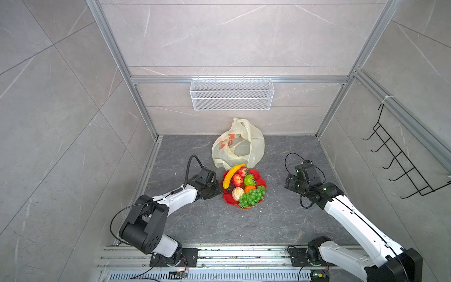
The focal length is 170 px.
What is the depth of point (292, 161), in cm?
108.7
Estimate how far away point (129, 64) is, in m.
0.882
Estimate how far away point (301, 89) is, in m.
0.998
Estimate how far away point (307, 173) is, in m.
0.602
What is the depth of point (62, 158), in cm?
57.6
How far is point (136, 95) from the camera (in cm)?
98.3
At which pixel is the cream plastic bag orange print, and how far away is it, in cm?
(243, 144), 117.2 cm
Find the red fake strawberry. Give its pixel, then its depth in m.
(243, 171), 0.946 m
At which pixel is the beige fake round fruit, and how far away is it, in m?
(236, 193), 0.875 m
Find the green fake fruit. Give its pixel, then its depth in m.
(249, 179), 0.926 m
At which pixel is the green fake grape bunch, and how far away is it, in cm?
(250, 198), 82.9 cm
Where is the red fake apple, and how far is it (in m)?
(237, 180), 0.927 m
